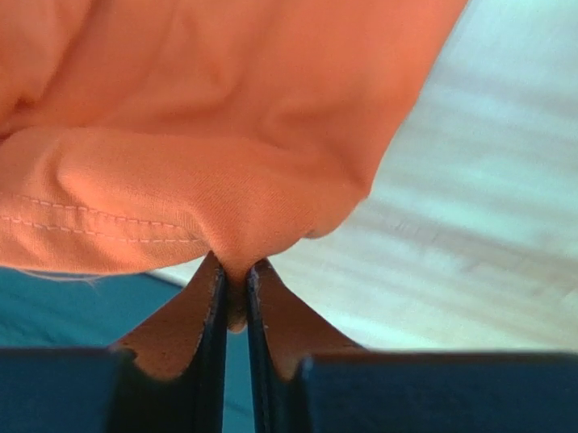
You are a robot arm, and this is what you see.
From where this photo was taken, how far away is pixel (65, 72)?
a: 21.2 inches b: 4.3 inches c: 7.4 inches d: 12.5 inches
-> c: 7.4 inches
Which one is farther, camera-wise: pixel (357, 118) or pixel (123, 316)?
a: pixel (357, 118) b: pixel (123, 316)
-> b: pixel (123, 316)
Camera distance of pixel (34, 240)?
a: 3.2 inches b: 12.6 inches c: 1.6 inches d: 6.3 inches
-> d: 6.3 inches
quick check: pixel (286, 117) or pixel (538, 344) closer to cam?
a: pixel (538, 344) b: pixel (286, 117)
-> b: pixel (286, 117)
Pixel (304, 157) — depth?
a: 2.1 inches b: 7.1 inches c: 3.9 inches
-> b: 7.1 inches
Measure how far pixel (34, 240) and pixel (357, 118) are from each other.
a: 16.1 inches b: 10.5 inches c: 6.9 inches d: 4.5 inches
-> d: 4.5 inches
